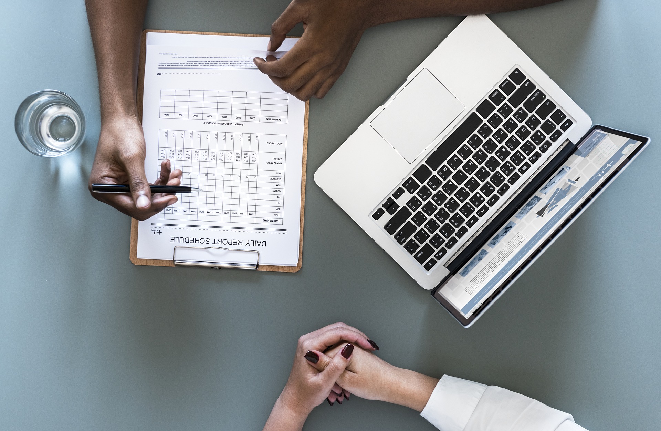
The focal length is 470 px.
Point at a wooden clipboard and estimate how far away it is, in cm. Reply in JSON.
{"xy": [139, 103], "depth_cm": 62.5}
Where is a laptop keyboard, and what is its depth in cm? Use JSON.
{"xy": [472, 170], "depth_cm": 60.1}
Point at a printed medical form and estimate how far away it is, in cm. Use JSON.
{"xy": [223, 147], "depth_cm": 62.6}
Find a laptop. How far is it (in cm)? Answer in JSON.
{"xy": [473, 166], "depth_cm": 60.1}
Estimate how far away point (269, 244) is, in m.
0.627
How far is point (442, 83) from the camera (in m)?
0.605
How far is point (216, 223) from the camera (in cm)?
62.7
